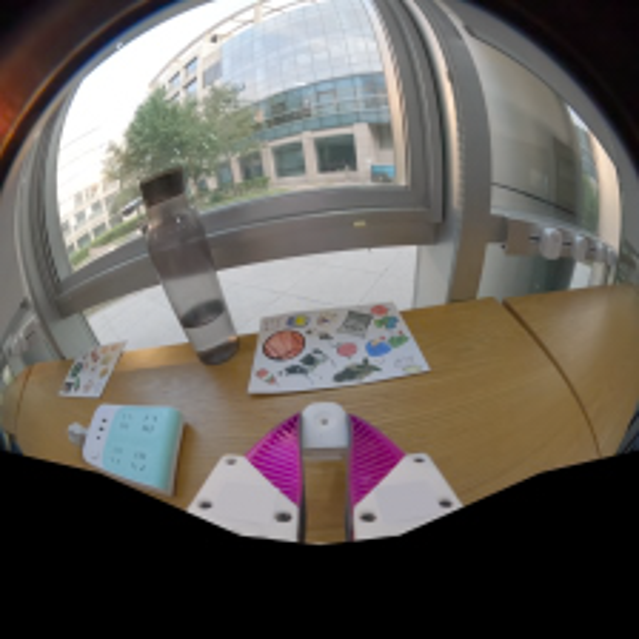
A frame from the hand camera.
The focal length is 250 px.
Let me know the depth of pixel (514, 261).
0.440 metres

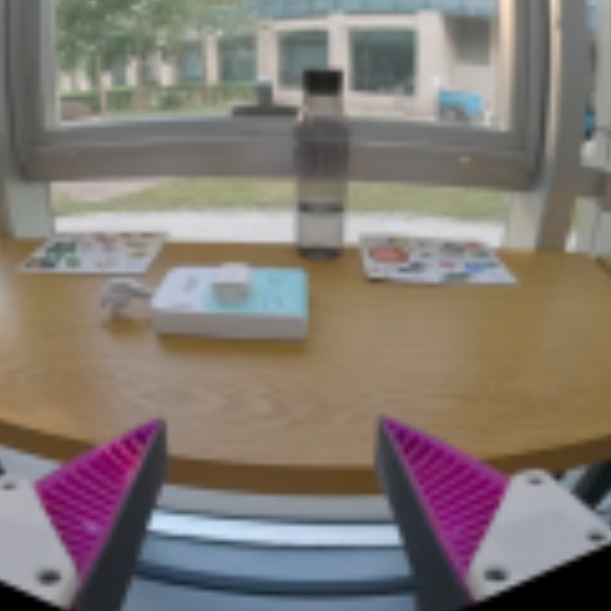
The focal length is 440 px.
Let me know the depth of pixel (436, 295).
0.523 metres

